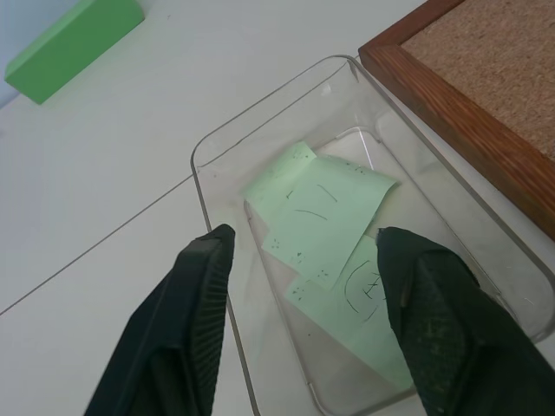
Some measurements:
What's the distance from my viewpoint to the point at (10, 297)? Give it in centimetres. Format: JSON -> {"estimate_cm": 30}
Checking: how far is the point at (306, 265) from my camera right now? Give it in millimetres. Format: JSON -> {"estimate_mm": 179}
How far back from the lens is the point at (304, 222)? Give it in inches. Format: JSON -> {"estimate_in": 8}
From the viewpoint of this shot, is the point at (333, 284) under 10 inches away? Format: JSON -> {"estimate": true}
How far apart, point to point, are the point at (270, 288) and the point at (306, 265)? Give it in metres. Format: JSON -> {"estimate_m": 0.02}
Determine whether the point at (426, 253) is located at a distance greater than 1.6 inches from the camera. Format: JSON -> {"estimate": true}
